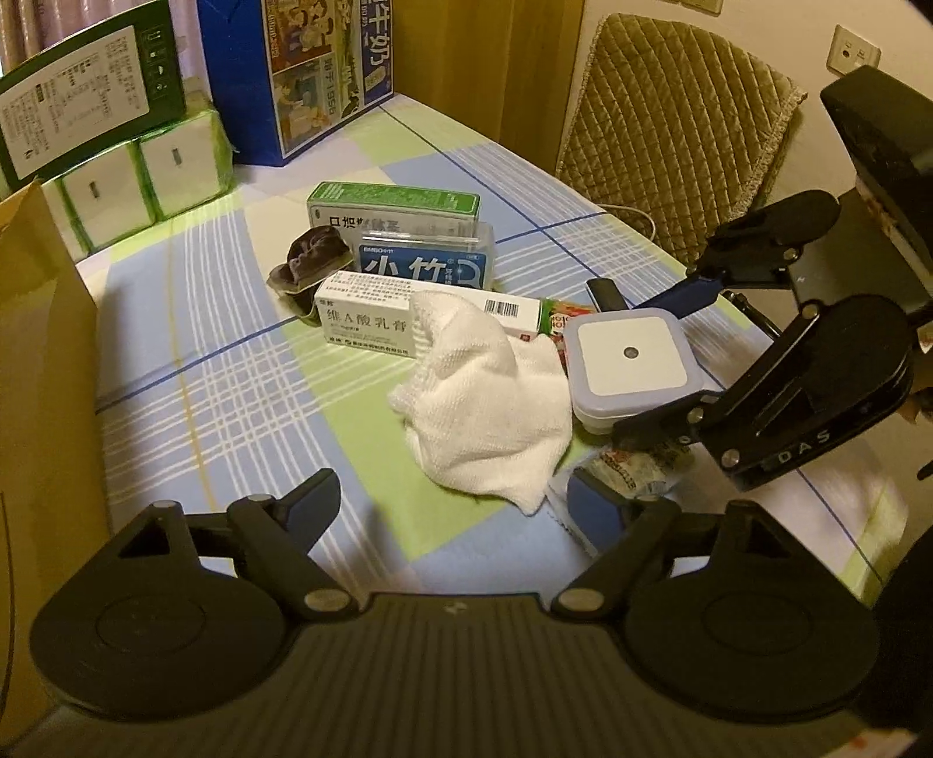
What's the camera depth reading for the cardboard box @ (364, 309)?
Close to 0.239 m.
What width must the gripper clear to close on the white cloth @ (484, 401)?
Roughly 0.082 m.
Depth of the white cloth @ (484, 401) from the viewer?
Roughly 0.187 m from the viewpoint.
